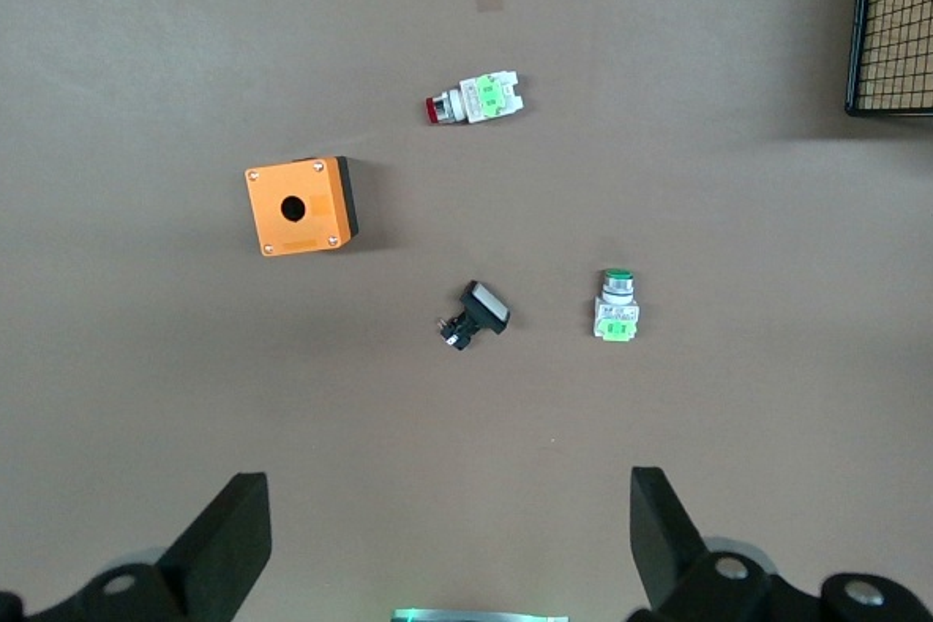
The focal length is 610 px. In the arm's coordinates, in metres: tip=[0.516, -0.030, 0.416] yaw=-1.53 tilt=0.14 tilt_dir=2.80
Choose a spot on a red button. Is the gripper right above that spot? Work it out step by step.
Red button: at (475, 101)
Going straight down, the gripper lands at: (505, 217)
Offset right in the picture: about -0.023 m
Offset up in the picture: about 0.107 m
Picture right, in the arm's axes = (cos(yaw), sin(yaw)) = (cos(-1.53), sin(-1.53)) = (0.041, -0.999)
Picture up, in the arm's axes = (-sin(yaw), cos(yaw)) = (0.999, 0.041)
Move = offset right * picture right + offset up * picture up = -0.023 * (0.041, -0.999) + 0.107 * (0.999, 0.041) = (0.106, 0.027) m
New position = tip + move = (0.516, -0.030) + (0.106, 0.027) = (0.622, -0.003) m
Distance to move = sqrt(0.106^2 + 0.027^2) = 0.109 m
Lined up (within 0.02 m)? 0.109 >= 0.02, so no
